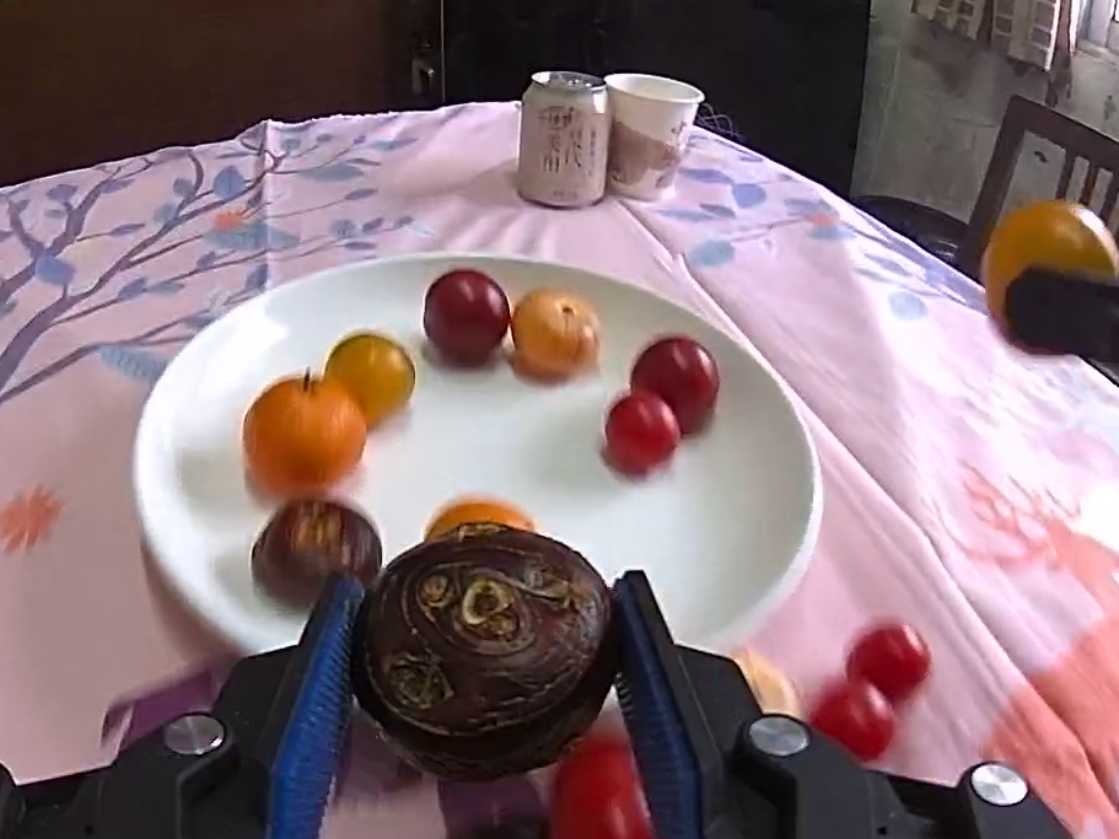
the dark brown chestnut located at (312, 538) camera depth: 9.1in
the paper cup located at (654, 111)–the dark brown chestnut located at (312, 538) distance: 16.0in
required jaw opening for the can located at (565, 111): 2.4in
